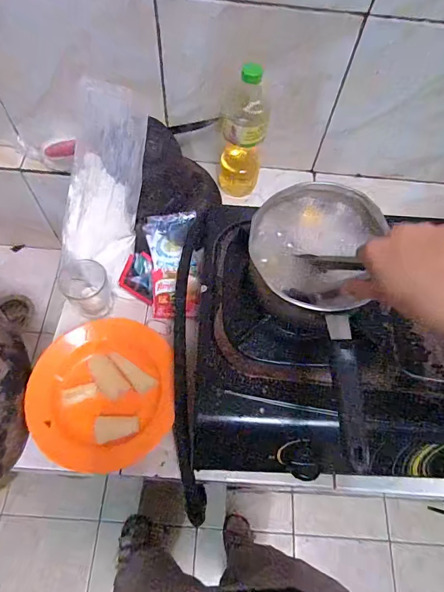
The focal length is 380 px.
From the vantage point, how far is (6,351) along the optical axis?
0.529m

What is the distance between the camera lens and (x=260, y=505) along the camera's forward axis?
115.8cm

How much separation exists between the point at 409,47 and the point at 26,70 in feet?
2.009

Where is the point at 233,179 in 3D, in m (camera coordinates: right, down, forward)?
(0.023, -0.223, 0.730)

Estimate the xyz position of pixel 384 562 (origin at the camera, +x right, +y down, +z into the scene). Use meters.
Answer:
(0.479, 0.787, 1.124)

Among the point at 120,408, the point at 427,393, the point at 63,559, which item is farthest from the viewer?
the point at 63,559

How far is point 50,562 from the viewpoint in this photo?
3.529 ft

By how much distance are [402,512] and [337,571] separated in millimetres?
267

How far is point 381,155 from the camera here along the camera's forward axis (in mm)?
738

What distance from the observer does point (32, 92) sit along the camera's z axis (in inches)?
25.83

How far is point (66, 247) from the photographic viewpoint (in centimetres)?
57.6

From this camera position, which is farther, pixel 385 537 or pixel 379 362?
pixel 385 537

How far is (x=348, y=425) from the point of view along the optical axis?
50.0 centimetres

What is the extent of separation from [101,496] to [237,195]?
0.983m

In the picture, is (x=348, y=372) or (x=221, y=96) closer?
(x=348, y=372)

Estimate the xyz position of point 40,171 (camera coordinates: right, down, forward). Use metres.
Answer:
(-0.365, -0.251, 0.764)

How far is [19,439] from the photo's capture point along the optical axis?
0.500m

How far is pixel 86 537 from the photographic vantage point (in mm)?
1107

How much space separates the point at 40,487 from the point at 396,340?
1.120m

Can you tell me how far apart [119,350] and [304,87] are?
52.7cm

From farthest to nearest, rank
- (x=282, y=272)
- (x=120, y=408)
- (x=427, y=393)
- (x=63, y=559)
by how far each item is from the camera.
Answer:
(x=63, y=559), (x=120, y=408), (x=427, y=393), (x=282, y=272)

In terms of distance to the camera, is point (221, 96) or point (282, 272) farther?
point (221, 96)

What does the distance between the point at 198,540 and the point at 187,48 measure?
1.227 metres
